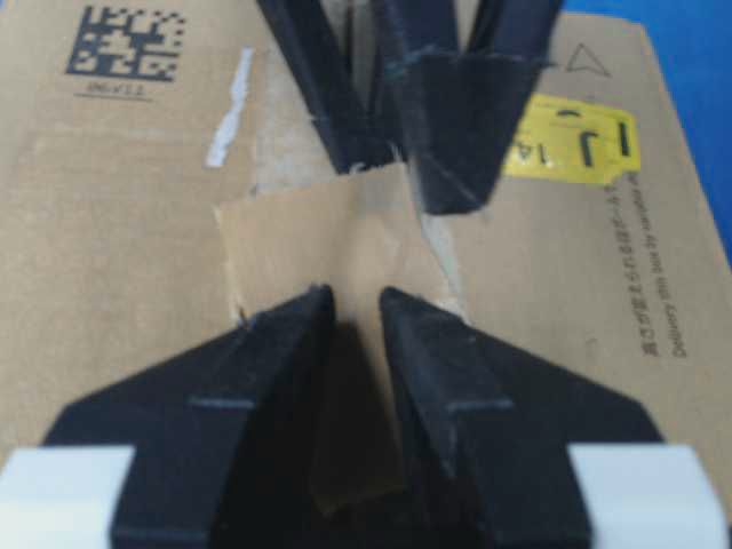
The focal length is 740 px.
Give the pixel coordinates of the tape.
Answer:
(333, 246)

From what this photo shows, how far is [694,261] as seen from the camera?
0.197 m

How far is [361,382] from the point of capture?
165 mm

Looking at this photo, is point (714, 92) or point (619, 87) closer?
point (619, 87)

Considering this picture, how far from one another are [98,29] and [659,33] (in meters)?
0.317

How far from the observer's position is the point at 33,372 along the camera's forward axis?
0.160 metres

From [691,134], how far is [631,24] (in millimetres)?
144

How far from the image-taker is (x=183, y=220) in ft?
0.605

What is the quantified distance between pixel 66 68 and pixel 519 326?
0.468ft

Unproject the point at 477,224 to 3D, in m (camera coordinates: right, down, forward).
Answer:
(0.030, -0.015, 0.192)

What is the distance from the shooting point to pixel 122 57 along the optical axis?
0.693 ft

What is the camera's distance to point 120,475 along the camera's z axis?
6.9cm

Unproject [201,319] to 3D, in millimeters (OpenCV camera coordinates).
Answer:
(-36, 8, 170)

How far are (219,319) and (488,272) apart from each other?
6.7cm

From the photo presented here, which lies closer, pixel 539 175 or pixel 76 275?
pixel 76 275

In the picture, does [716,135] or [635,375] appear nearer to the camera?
[635,375]

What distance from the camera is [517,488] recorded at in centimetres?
6.8

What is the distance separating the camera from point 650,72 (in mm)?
237
